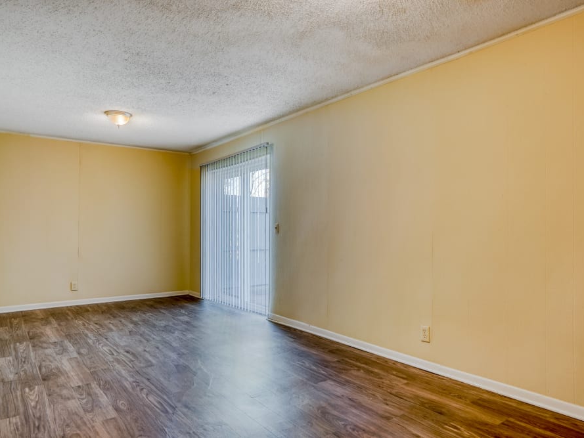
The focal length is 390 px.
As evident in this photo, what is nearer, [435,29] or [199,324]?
[435,29]

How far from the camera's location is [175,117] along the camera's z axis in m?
4.66

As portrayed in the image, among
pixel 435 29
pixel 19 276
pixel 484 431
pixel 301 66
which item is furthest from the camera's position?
pixel 19 276

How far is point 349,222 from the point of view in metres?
3.73

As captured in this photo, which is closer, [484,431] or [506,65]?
[484,431]

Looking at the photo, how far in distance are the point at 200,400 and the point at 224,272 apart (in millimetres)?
3232

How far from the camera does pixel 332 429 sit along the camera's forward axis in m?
2.13

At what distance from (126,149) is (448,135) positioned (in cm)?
514

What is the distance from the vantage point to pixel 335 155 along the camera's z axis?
12.8ft

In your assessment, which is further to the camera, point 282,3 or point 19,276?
point 19,276

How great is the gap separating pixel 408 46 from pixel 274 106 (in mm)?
1770

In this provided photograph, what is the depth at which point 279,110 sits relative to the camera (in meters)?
4.37

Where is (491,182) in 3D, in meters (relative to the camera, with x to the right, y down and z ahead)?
(1.38, -0.26, 2.63)

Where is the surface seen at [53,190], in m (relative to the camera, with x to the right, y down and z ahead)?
(-3.42, -0.41, 5.68)

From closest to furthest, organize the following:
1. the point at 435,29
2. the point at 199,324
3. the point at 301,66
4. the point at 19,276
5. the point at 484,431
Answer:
the point at 484,431 → the point at 435,29 → the point at 301,66 → the point at 199,324 → the point at 19,276

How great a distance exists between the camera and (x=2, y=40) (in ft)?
9.01

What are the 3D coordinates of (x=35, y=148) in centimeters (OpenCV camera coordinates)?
(-360, -100, 558)

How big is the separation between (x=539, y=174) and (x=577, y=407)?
139cm

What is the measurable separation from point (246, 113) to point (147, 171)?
2737 millimetres

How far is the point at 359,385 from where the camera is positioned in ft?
8.89

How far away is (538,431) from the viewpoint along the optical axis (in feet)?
6.70

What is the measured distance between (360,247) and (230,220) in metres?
2.51

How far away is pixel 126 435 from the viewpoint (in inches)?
83.3
